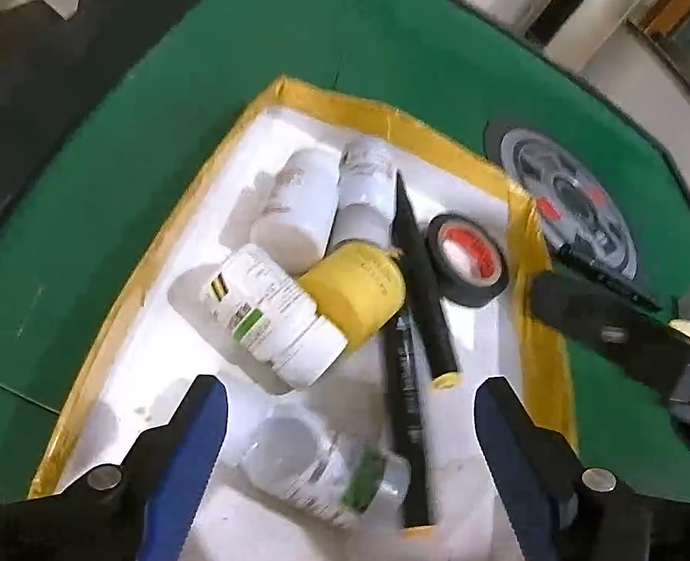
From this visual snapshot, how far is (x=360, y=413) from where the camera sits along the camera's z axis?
20.0cm

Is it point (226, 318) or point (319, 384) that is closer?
point (226, 318)

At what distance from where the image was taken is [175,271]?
7.35 inches

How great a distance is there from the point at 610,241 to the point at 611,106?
0.475m

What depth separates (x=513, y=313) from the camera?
0.872ft

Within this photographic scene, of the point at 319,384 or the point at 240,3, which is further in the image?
the point at 240,3

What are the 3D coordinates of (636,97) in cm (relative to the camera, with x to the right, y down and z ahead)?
(125.5, -77.6, 165.5)

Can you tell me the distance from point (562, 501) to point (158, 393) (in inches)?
5.55

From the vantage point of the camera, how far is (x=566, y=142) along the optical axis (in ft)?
1.666

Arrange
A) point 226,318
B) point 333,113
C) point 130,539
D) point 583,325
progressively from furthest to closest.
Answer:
point 333,113
point 226,318
point 583,325
point 130,539

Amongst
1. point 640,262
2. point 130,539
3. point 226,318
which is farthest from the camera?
point 640,262

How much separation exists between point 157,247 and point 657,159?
2.946 feet

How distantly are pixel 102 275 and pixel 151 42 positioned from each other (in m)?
0.185

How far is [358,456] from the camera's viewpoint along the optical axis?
6.61 inches

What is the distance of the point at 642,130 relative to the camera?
2.509ft

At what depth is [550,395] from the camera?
8.38 inches

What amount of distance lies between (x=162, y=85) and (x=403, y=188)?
0.530 ft

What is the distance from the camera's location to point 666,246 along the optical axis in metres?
0.508

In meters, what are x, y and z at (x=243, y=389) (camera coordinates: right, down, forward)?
(-0.040, 0.043, 0.180)

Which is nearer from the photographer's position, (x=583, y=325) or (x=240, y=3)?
(x=583, y=325)

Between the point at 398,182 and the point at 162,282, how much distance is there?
0.515ft

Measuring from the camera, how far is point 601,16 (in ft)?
5.286

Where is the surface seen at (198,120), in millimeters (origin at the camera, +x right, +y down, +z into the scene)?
(-85, -92, 255)
